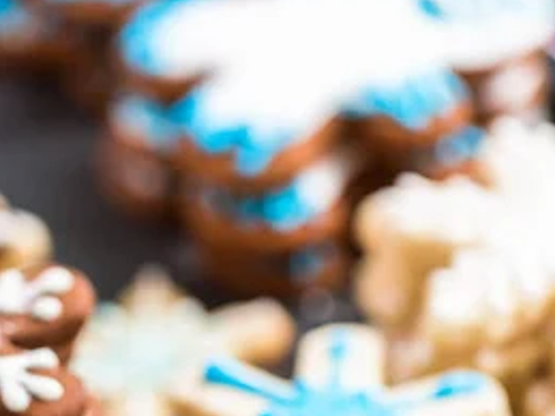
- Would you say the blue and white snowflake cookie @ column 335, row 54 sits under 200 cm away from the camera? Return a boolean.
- True
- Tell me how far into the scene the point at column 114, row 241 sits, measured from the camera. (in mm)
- 700 mm
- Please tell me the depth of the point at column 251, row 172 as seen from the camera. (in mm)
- 650 mm
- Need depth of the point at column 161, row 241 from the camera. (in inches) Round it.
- 28 in
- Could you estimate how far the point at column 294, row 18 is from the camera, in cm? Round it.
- 68 cm
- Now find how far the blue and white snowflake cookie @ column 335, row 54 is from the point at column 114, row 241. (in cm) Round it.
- 7 cm
